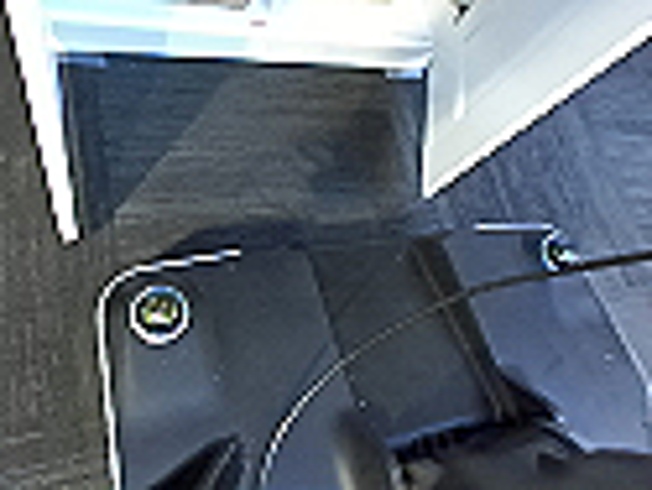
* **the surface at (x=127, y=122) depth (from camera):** 783 mm
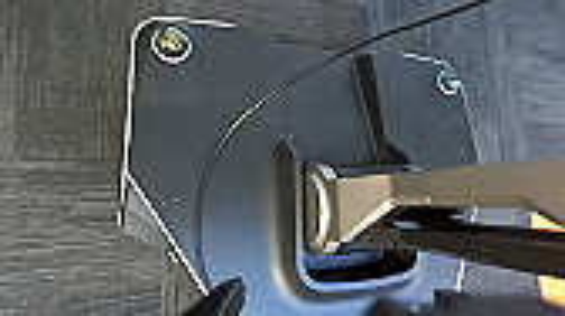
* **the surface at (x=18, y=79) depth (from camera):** 601 mm
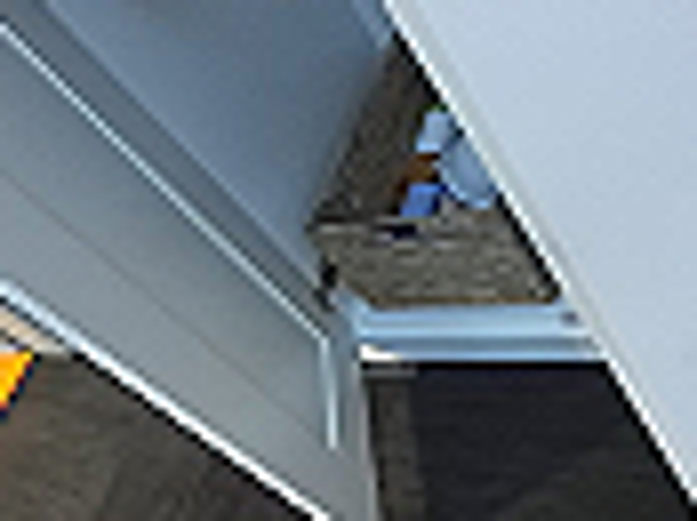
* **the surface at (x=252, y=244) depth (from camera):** 992 mm
